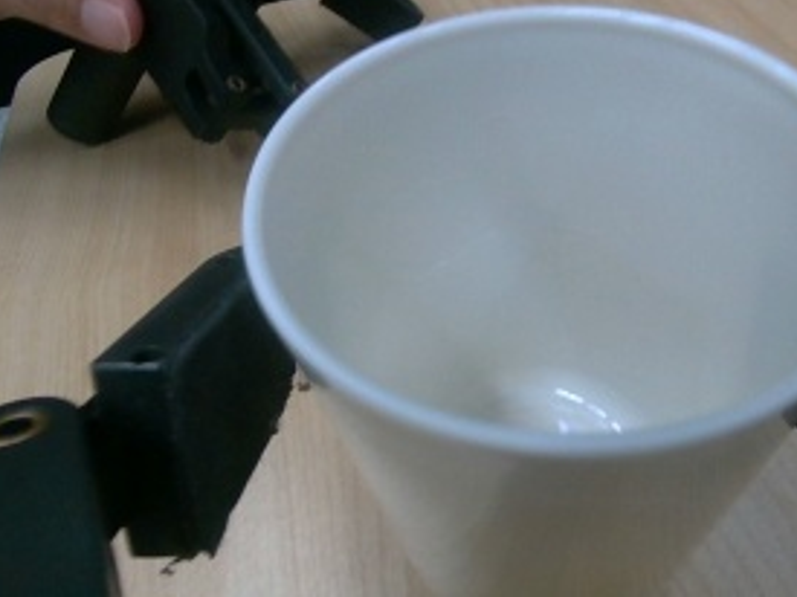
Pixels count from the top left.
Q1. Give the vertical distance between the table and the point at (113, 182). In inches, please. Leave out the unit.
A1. 0.0

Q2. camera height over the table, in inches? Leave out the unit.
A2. 5.9

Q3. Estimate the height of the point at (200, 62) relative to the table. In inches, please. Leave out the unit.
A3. 2.4

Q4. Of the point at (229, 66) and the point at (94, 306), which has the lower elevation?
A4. point at (94, 306)

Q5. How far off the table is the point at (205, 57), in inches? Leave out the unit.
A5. 2.5

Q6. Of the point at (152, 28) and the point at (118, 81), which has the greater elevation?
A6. point at (152, 28)

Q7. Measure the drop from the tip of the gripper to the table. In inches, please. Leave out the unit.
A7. 2.5

